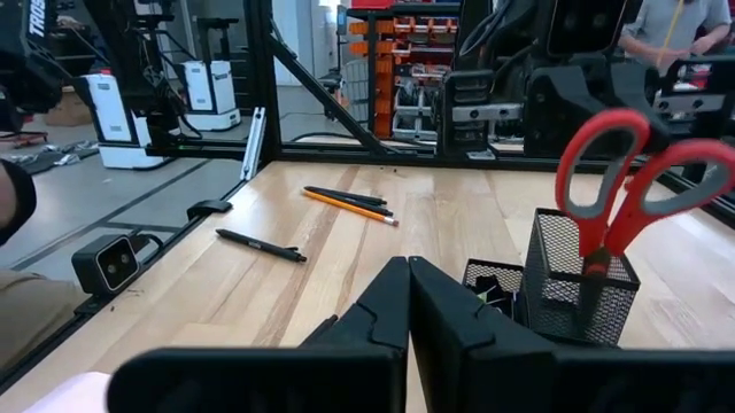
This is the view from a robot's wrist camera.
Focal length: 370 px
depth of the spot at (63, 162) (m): 3.166
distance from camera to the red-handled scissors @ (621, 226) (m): 0.209
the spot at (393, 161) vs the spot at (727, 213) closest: spot at (727, 213)
